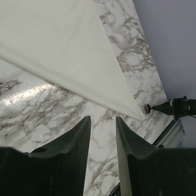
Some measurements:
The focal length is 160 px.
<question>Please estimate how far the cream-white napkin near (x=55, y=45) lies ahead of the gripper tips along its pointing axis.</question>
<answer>29.1cm in the pointing direction.</answer>
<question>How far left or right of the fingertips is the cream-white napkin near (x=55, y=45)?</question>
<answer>Looks like 13.3cm to the left.</answer>
